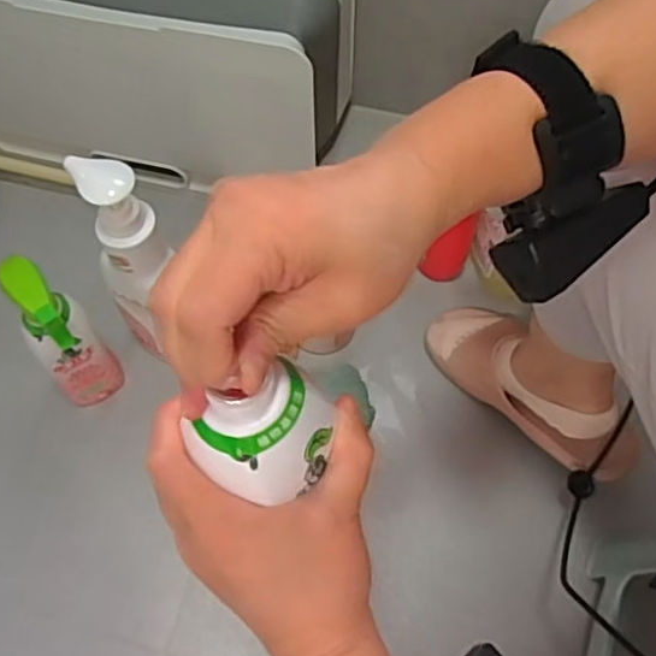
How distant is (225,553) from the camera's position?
296mm

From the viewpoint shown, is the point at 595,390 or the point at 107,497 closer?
the point at 595,390

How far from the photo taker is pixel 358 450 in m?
0.311

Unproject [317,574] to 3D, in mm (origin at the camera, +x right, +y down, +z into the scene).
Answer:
(-5, 100, 299)

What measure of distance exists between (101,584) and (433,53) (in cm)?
73.5

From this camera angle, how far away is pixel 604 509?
74.0 cm

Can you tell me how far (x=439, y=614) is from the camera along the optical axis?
2.324 ft

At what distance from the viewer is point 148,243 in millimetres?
638

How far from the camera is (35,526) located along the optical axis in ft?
2.476

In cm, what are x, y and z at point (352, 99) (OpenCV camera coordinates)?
(3.3, -31.8, 98.4)

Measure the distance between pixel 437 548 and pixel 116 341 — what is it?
43.0 cm

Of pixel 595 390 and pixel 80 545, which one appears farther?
pixel 80 545

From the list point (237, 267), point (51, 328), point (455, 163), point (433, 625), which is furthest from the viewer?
point (433, 625)

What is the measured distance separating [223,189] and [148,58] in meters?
0.573

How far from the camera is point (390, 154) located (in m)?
0.265

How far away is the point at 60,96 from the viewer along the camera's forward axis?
834mm

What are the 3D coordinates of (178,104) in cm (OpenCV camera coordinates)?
(-17.0, -25.4, 80.0)

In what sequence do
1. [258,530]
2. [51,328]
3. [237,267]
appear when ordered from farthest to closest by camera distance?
[51,328] → [258,530] → [237,267]

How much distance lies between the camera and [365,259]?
24.8 cm

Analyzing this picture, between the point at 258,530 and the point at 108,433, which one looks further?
the point at 108,433

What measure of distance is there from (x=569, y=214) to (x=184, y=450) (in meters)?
0.192

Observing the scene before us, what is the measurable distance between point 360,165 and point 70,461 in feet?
2.067

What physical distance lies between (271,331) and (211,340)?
31mm
